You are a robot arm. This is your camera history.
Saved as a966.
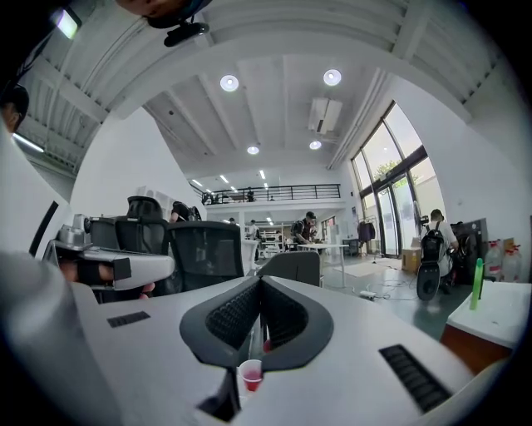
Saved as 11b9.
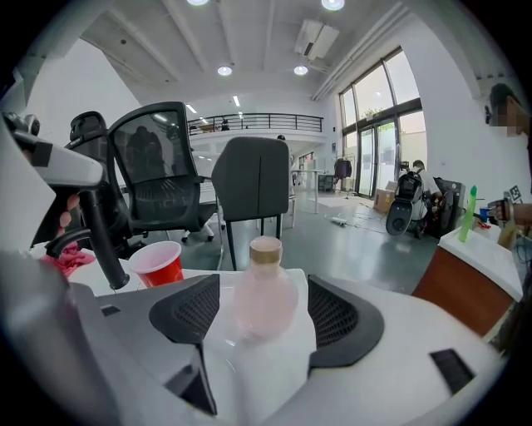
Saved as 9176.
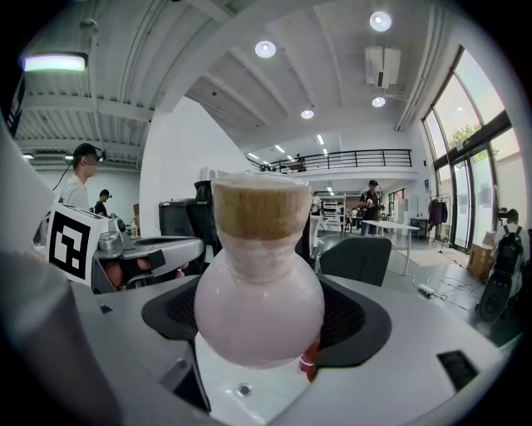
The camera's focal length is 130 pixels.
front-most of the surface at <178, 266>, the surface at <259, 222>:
surface at <259, 222>
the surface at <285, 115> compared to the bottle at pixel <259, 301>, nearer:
bottle at pixel <259, 301>
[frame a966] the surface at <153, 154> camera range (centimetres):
187
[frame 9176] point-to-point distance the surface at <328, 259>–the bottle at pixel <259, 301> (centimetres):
72
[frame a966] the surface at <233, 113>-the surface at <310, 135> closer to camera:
surface at <233, 113>
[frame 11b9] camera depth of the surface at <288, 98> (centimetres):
393
